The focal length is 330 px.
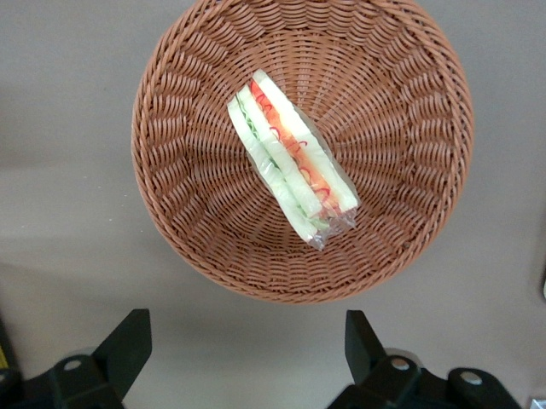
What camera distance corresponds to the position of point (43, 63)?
0.315m

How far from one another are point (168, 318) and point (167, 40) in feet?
1.044

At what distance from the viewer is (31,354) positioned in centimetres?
44.2

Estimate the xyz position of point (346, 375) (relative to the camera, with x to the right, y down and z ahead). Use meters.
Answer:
(0.096, 0.224, 0.442)

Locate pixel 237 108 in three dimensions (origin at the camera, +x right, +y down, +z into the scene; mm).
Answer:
(-32, -86, 281)

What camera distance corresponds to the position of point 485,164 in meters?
0.338

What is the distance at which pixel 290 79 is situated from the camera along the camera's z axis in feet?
0.998

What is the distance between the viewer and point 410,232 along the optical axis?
31.9 cm

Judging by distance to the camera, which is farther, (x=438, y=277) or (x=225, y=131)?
(x=438, y=277)

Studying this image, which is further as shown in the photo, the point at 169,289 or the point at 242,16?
the point at 169,289

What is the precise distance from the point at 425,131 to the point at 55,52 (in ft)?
1.162

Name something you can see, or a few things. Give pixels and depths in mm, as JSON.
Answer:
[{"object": "sandwich", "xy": [292, 162], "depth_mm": 240}, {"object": "basket", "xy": [402, 230], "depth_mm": 326}]

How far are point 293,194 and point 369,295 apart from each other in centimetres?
22.1

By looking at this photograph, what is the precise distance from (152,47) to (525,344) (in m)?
0.549

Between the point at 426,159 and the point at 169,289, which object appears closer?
the point at 426,159

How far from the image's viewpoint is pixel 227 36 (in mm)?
277

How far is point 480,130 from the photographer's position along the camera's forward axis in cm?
32.7

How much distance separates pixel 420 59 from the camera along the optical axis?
0.264 m
